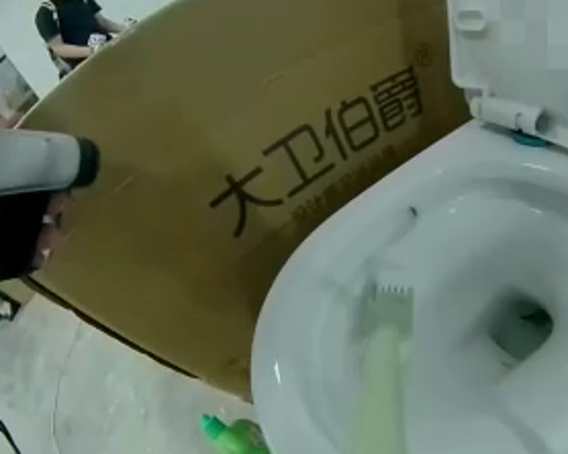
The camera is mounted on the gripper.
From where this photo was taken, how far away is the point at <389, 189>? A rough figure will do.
It's 34 cm away.
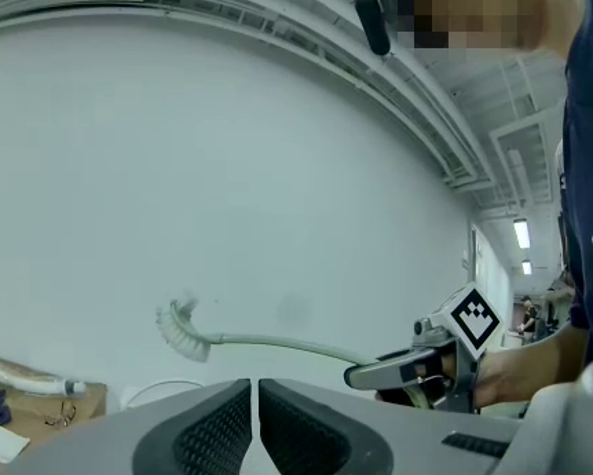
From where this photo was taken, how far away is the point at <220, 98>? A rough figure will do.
It's 89 cm away.
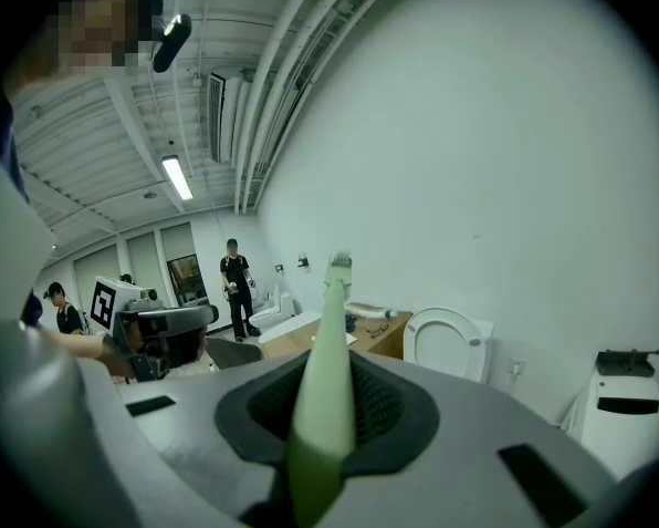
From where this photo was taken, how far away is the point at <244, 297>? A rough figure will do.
It's 263 cm away.
